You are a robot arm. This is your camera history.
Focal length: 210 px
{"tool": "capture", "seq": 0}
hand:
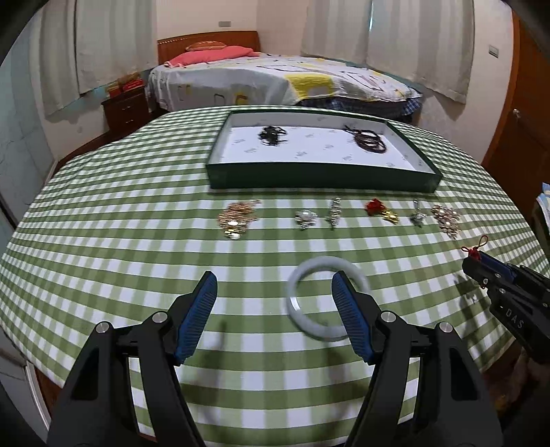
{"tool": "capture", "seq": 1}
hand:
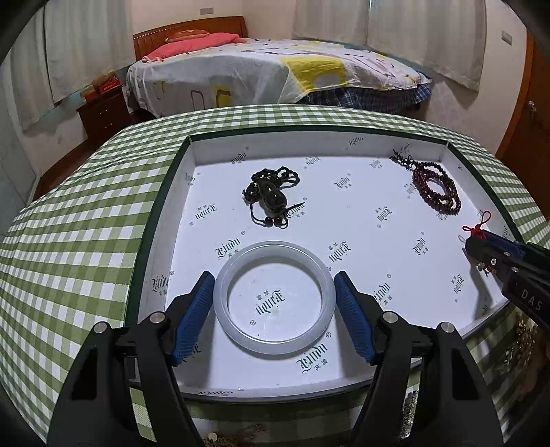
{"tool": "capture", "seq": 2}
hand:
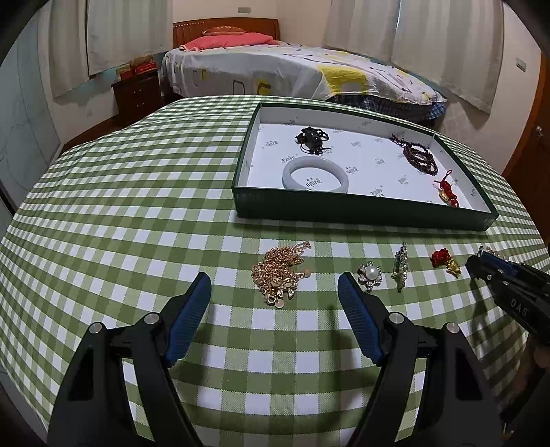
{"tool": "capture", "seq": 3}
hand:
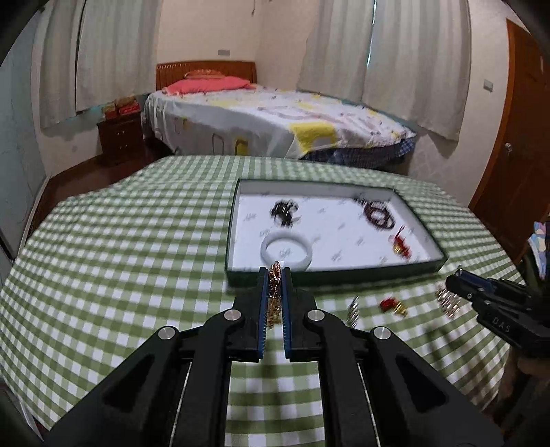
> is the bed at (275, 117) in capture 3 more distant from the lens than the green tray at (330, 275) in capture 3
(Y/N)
Y
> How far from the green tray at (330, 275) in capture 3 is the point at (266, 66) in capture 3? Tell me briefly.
Estimated: 294.3 centimetres.
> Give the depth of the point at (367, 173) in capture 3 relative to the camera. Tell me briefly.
About 58.6 centimetres from the camera.
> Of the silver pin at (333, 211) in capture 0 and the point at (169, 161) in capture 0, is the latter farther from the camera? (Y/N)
Y
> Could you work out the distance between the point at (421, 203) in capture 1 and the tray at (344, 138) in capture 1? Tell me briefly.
Somewhere around 10.6 centimetres.
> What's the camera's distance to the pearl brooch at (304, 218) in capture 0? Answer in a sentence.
I'd say 21.1 centimetres.
